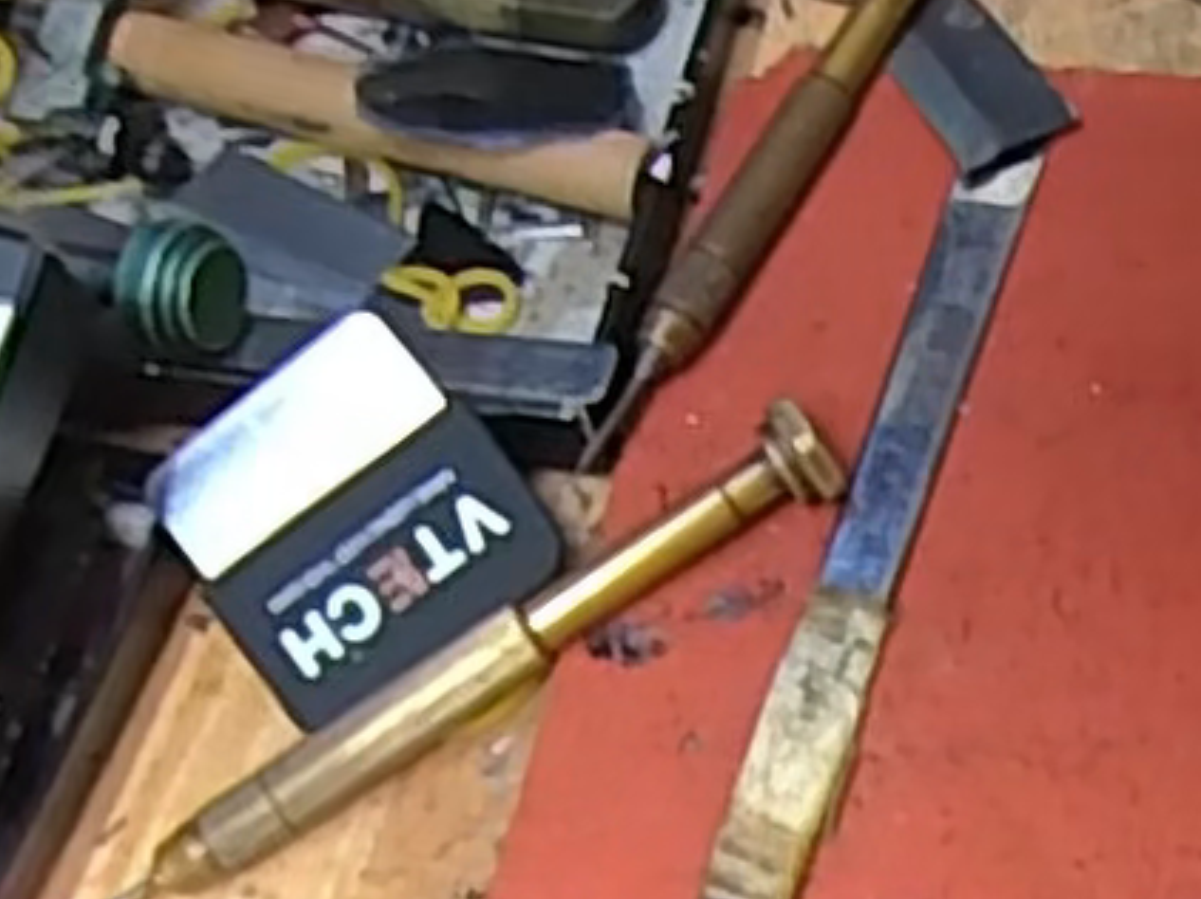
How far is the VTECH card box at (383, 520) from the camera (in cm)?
23.3
